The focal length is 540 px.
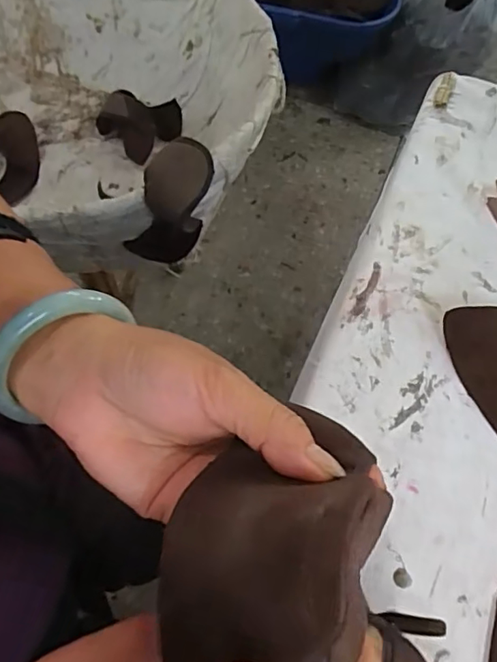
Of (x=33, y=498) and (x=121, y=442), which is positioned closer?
(x=121, y=442)

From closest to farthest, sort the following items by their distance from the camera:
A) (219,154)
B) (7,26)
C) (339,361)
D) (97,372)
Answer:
(97,372) → (339,361) → (219,154) → (7,26)

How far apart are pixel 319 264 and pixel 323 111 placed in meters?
0.500

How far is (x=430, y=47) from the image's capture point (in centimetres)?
114.9

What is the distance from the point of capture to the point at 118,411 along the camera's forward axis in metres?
0.230

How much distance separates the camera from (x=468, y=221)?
1.318 feet

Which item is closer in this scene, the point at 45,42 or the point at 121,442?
the point at 121,442

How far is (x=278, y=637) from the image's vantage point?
0.518ft

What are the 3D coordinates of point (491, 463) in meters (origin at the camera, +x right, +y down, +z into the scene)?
(0.147, 0.078, 0.322)

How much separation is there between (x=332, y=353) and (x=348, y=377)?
0.064ft

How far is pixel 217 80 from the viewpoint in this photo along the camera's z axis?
30.39 inches

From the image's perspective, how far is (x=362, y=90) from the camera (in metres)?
1.314

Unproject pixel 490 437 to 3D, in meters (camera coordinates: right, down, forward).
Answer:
(0.150, 0.065, 0.329)

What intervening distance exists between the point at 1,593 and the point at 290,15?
1.218 m

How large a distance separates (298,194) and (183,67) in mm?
497

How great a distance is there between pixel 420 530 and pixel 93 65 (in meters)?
0.832

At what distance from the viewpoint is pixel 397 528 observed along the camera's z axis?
0.303m

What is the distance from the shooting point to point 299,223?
4.111 feet

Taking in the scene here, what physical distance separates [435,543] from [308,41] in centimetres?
122.1

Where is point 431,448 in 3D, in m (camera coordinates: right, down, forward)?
(0.111, 0.070, 0.326)

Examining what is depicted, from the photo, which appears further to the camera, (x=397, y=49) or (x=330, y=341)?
(x=397, y=49)

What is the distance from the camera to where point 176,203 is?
1.612 ft

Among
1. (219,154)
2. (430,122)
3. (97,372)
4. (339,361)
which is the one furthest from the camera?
(219,154)
